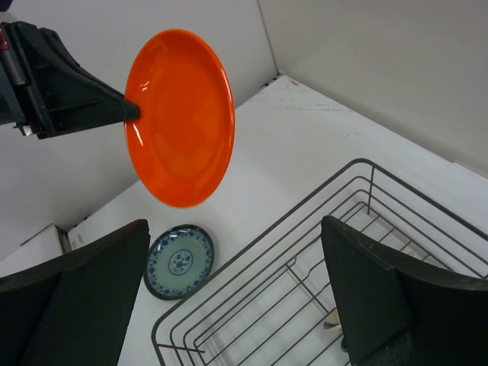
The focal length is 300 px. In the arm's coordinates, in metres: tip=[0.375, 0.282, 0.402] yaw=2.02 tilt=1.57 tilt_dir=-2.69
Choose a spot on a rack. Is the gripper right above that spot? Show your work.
Rack: pixel (258, 312)
Going straight down, the gripper lands at: (313, 360)
Error right in the picture ≈ -0.079 m
Error up in the picture ≈ 0.074 m
Picture right, in the arm's axes = (cos(yaw), sin(yaw)) = (cos(2.02), sin(2.02)) = (-0.434, 0.901)
Picture up, in the arm's axes = (-sin(yaw), cos(yaw)) = (-0.901, -0.434)
Move = error right × picture right + error up × picture up = -0.079 × (-0.434, 0.901) + 0.074 × (-0.901, -0.434) = (-0.032, -0.103) m
New position = tip + move = (0.375, 0.282) + (-0.032, -0.103) = (0.343, 0.179) m
Distance to move = √((-0.032)² + (-0.103)²) = 0.108 m
Lined up (within 0.02 m)? 0.108 ≥ 0.02, so no
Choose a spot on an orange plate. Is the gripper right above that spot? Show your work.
Orange plate: pixel (180, 141)
Going straight down, the gripper lands at: (313, 360)
Error right in the picture ≈ -0.067 m
Error up in the picture ≈ 0.124 m
Picture right, in the arm's axes = (cos(yaw), sin(yaw)) = (cos(2.02), sin(2.02)) = (-0.434, 0.901)
Picture up, in the arm's axes = (-sin(yaw), cos(yaw)) = (-0.901, -0.434)
Move = error right × picture right + error up × picture up = -0.067 × (-0.434, 0.901) + 0.124 × (-0.901, -0.434) = (-0.083, -0.114) m
New position = tip + move = (0.375, 0.282) + (-0.083, -0.114) = (0.292, 0.168) m
Distance to move = √((-0.083)² + (-0.114)²) = 0.141 m
Lined up (within 0.02 m)? 0.141 ≥ 0.02, so no
